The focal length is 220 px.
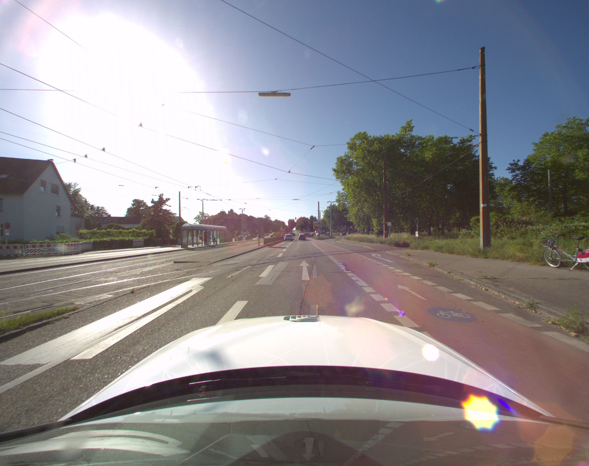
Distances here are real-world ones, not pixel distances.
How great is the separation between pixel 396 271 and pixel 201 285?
6.94 m

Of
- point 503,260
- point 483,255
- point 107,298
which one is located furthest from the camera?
point 483,255

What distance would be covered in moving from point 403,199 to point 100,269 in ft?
116

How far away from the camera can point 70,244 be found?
2031cm

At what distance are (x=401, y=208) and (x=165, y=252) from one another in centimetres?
2825

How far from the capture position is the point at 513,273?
6841 millimetres

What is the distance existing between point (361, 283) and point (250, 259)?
7669 millimetres

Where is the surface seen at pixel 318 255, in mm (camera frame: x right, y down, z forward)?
(1306, 1543, 14562)

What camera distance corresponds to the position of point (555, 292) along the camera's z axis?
489 centimetres

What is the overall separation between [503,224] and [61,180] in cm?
4997

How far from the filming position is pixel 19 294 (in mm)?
6009

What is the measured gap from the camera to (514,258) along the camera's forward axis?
9.00 metres

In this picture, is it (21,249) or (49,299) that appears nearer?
(49,299)

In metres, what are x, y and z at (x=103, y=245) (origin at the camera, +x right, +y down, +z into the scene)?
(-24.00, 1.65, 27.15)

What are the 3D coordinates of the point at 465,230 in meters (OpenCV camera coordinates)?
(14.50, -0.07, 19.19)

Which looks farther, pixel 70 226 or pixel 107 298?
pixel 70 226

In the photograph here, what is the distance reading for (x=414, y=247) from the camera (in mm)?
17588

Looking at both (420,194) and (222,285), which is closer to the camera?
(222,285)

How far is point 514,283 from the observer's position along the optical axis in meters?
5.80

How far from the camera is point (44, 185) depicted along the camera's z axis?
2760cm

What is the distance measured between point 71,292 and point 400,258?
1366 centimetres

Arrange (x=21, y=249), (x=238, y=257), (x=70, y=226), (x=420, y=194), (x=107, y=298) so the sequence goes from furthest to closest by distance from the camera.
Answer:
(x=70, y=226)
(x=420, y=194)
(x=21, y=249)
(x=238, y=257)
(x=107, y=298)

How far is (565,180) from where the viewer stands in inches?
1246
